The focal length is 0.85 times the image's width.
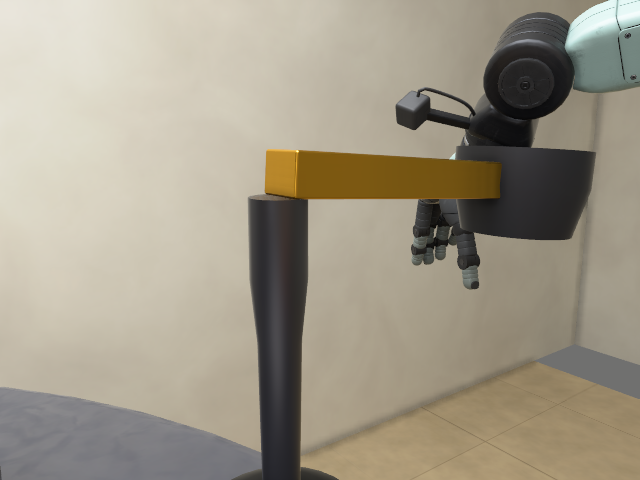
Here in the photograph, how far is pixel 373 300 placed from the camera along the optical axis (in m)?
1.875

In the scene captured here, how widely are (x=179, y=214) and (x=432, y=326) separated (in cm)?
110.6

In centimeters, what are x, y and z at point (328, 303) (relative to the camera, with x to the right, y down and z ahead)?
(2.7, 20.4, 175.8)

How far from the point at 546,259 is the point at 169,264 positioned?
5.799 feet

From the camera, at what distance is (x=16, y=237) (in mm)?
1201

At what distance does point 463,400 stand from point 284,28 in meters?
1.534

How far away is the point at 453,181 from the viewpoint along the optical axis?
1.272 feet

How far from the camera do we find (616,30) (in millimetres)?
415

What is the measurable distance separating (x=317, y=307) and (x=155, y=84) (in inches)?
32.13

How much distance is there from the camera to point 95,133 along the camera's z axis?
1.264 metres

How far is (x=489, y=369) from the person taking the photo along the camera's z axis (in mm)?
2348

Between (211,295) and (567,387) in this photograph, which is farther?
(567,387)

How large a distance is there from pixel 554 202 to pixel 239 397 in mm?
1359

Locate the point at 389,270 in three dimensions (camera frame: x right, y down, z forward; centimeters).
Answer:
(24.1, 10.6, 189.9)

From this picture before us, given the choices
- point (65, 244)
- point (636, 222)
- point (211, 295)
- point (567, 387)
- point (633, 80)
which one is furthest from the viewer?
point (636, 222)

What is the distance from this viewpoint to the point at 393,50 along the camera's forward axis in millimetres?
1756

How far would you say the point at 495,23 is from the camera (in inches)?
79.76

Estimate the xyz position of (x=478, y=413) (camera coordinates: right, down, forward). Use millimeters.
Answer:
(597, 654, 2066)

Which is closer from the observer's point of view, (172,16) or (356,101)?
(172,16)

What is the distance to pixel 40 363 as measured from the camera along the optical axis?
127.1 cm

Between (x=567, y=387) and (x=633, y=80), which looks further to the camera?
(x=567, y=387)

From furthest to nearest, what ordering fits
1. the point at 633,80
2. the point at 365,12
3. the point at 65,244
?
the point at 365,12, the point at 65,244, the point at 633,80

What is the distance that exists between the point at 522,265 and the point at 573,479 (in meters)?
0.943
